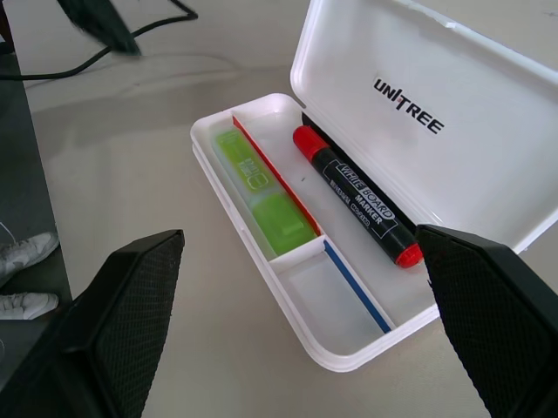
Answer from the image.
Input: Any idea how wide the red marker is?
Output: About 0.7 in, judging by the image.
Input: what depth is the red marker at
Output: Depth: 8.4 in.
